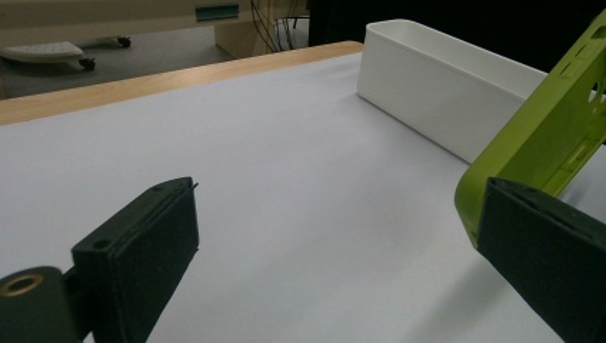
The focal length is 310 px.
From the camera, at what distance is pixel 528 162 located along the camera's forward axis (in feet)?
0.52

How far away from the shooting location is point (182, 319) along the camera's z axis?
0.19m

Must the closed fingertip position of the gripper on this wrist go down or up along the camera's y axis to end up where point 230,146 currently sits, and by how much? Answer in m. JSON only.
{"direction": "up", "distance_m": 0.034}

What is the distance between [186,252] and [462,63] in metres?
0.42

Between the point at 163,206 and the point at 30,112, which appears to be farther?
the point at 30,112

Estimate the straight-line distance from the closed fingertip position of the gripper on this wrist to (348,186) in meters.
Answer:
0.19

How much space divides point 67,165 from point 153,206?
27.3 cm

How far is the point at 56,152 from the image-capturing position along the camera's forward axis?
29.0 centimetres

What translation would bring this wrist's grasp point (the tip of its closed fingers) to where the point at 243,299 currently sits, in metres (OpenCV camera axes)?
(-0.050, 0.079, 0.095)

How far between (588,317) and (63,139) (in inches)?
15.24

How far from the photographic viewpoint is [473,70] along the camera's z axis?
0.39 m

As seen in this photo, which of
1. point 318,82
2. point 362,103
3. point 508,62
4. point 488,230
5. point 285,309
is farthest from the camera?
point 318,82

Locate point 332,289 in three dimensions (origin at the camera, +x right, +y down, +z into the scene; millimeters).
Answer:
(20, 85, 222)

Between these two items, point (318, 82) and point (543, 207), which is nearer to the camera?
point (543, 207)

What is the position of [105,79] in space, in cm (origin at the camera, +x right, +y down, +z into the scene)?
(-101.1, -46.9, 156.7)

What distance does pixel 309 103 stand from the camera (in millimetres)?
416

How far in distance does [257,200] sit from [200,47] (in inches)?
78.46

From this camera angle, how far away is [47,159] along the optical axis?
0.928 feet

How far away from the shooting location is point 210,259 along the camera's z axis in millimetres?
228

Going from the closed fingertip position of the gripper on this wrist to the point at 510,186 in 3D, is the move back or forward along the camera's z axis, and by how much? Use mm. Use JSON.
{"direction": "back", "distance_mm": 30}

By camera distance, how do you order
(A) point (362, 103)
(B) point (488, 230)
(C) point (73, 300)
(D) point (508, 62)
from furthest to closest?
(A) point (362, 103) → (D) point (508, 62) → (B) point (488, 230) → (C) point (73, 300)

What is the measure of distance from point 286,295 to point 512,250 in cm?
16.3

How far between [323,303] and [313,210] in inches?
3.31

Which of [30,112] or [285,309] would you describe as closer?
[285,309]

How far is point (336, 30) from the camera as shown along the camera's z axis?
1277mm

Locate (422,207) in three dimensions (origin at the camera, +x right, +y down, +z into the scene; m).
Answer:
(0.113, 0.035, 0.294)

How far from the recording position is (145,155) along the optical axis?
303 mm
